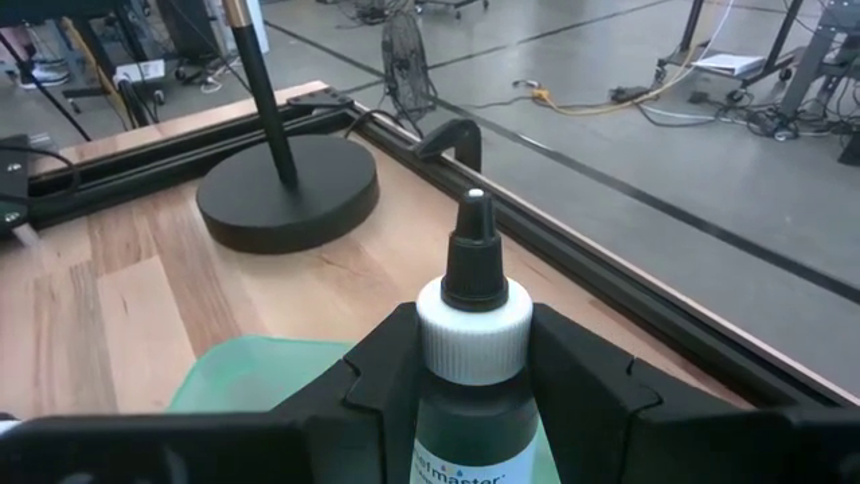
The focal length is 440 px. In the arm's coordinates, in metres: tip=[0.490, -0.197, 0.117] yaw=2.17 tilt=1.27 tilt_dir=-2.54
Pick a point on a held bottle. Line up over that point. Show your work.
Held bottle: at (473, 363)
Spot straight below the gripper: (473, 319)
Offset right in the picture ≈ -0.001 m
Offset up in the picture ≈ -0.016 m
Picture right, in the arm's axes = (cos(yaw), sin(yaw)) = (cos(2.17), sin(2.17)) = (-0.564, 0.826)
Picture up, in the arm's axes = (-sin(yaw), cos(yaw)) = (-0.826, -0.564)
Move = offset right × picture right + offset up × picture up = -0.001 × (-0.564, 0.826) + (-0.016) × (-0.826, -0.564) = (0.014, 0.008) m
Target = tip + move = (0.490, -0.197) + (0.014, 0.008) = (0.504, -0.189) m
Distance to move = √(0.014² + 0.008²) = 0.016 m
Lined up already (within 0.02 m)? 0.016 < 0.02, so yes
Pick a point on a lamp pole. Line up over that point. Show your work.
Lamp pole: at (262, 86)
Spot straight below the gripper: (473, 319)
Offset right in the picture ≈ -0.137 m
Offset up in the picture ≈ 0.253 m
Picture right, in the arm's axes = (cos(yaw), sin(yaw)) = (cos(2.17), sin(2.17)) = (-0.564, 0.826)
Picture up, in the arm's axes = (-sin(yaw), cos(yaw)) = (-0.826, -0.564)
Move = offset right × picture right + offset up × picture up = -0.137 × (-0.564, 0.826) + 0.253 × (-0.826, -0.564) = (-0.132, -0.256) m
Target = tip + move = (0.490, -0.197) + (-0.132, -0.256) = (0.358, -0.453) m
Distance to move = √((-0.132)² + (-0.256)²) = 0.288 m
Lined up already (within 0.02 m)? 0.288 ≥ 0.02, so no
